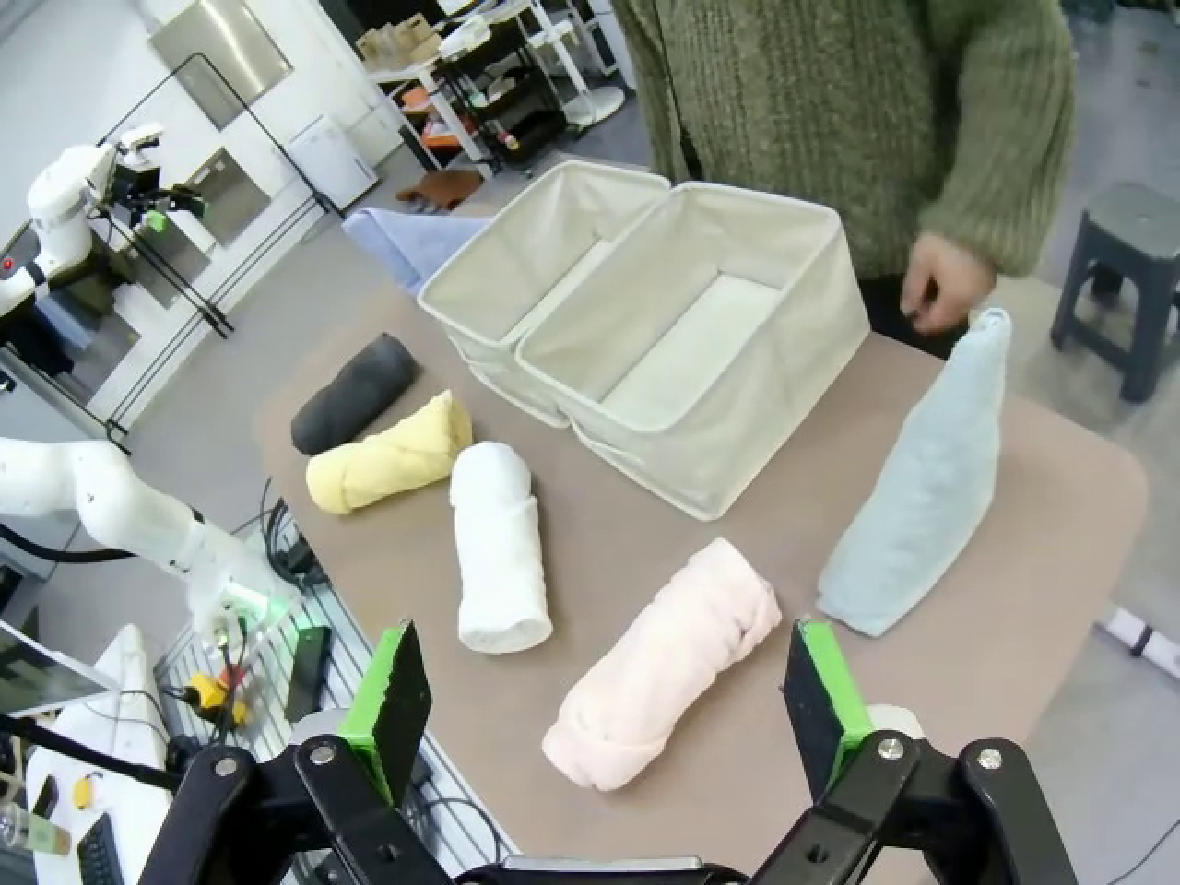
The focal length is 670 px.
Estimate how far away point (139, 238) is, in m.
3.445
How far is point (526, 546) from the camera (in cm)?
62.3
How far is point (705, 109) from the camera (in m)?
0.643
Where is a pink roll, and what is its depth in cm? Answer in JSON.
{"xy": [670, 660], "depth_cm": 47.5}
